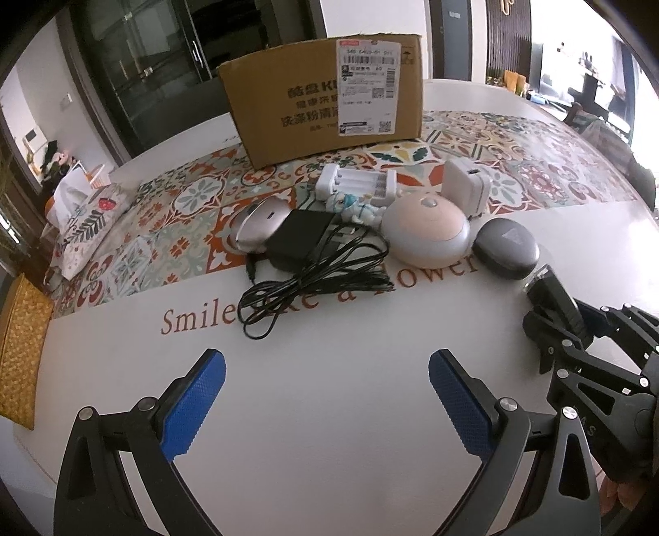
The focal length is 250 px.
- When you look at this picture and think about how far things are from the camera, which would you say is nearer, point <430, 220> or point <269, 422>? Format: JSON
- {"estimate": "point <269, 422>"}
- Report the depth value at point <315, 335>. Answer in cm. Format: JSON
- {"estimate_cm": 17}
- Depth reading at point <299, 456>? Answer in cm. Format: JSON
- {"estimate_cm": 13}
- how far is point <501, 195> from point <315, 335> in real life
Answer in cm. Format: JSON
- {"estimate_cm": 24}
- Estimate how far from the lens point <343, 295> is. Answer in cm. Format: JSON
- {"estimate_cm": 18}
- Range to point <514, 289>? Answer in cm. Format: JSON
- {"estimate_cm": 16}
